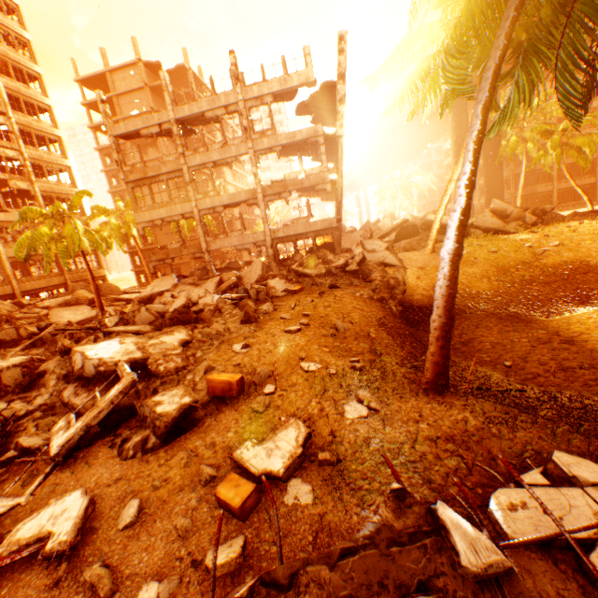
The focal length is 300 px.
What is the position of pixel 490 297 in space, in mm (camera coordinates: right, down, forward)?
(9206, -68, 14406)

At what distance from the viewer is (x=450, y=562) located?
2.01m

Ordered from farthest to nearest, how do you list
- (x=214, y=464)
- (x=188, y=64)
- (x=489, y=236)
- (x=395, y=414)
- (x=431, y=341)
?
(x=188, y=64), (x=489, y=236), (x=431, y=341), (x=395, y=414), (x=214, y=464)

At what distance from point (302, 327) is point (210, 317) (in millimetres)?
3330

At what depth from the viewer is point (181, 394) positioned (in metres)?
6.29

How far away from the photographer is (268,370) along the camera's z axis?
6914 millimetres

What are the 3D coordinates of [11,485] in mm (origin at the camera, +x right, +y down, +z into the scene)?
(-5330, 3458, 5547)

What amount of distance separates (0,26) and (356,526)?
151 feet

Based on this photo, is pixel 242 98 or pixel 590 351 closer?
pixel 590 351

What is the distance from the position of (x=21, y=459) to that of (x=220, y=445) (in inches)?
175

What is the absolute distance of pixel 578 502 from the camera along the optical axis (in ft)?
10.2

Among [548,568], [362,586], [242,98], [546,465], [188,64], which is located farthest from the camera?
[188,64]

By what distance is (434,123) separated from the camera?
4491 cm

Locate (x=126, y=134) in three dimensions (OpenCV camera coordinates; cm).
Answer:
(-1249, -1194, 2166)

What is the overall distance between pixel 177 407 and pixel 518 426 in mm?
5889

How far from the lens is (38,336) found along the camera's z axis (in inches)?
680

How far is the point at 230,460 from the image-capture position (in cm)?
482

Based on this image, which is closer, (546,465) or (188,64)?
(546,465)

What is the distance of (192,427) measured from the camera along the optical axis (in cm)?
583

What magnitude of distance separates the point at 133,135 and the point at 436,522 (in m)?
27.8

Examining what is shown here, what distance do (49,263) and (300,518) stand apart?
22.2 metres

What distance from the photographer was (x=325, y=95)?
20.9 m

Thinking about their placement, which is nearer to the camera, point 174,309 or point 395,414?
point 395,414
